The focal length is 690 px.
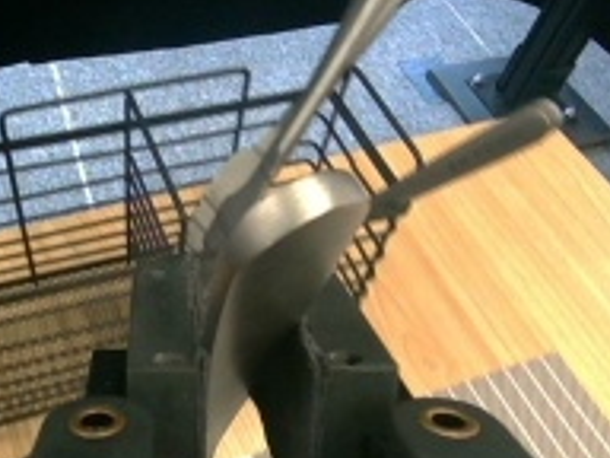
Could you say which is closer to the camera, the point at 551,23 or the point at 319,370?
the point at 319,370

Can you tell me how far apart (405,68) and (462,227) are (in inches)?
47.93

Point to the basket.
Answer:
[36, 259]

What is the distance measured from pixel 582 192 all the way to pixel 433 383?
0.207m

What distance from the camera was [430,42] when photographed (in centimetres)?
171.9

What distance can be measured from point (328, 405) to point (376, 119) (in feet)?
4.825

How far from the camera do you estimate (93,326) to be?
0.374 m

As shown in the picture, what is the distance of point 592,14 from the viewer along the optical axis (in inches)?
55.40

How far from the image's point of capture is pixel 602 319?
1.503 feet

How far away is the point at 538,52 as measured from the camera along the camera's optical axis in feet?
4.836

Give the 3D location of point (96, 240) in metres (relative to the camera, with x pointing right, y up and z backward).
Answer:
(-0.129, -0.006, -0.413)

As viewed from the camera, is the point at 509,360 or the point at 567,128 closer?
the point at 509,360

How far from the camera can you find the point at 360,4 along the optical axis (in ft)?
1.046

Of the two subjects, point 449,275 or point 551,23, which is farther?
point 551,23

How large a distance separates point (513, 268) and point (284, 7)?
92.6 cm

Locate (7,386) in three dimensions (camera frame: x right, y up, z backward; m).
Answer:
(-0.157, -0.083, -0.341)

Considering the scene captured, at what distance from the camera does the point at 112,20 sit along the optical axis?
113.3 cm

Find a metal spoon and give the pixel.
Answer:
(271, 252)

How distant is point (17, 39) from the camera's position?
3.520ft
